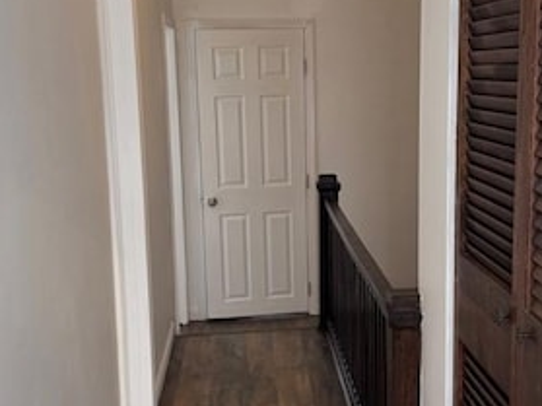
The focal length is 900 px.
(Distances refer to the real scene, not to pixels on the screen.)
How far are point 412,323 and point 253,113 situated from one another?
11.0 feet

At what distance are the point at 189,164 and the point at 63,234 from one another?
3.33 meters

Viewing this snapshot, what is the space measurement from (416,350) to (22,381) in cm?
112

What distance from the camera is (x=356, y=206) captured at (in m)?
5.89

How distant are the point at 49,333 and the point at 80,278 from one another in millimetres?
463

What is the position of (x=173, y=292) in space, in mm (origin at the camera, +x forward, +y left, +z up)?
(5508, 588, -545)

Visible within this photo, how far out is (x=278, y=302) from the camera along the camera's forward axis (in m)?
5.85

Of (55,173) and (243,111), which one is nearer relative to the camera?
(55,173)

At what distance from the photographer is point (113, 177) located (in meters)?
3.65

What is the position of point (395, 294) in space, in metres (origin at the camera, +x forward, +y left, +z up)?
(2.54, -0.35, -0.26)

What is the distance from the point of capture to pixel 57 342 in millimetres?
2211

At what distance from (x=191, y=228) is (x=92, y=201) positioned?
115 inches

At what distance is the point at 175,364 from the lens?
4910 millimetres

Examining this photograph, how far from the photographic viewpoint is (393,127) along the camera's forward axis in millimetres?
5834

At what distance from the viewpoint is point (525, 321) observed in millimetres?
1598

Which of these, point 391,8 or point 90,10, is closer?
point 90,10

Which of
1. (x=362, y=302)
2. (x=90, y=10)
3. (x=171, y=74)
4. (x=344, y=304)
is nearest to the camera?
(x=90, y=10)

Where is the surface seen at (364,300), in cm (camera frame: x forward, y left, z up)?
(338, -35, -37)

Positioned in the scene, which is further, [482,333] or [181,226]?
[181,226]

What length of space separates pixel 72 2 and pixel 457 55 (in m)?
1.12

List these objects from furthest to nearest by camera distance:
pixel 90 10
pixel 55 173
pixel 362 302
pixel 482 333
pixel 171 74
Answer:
pixel 171 74 > pixel 362 302 > pixel 90 10 > pixel 55 173 > pixel 482 333

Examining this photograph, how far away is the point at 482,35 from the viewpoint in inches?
74.5

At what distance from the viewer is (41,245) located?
210 cm
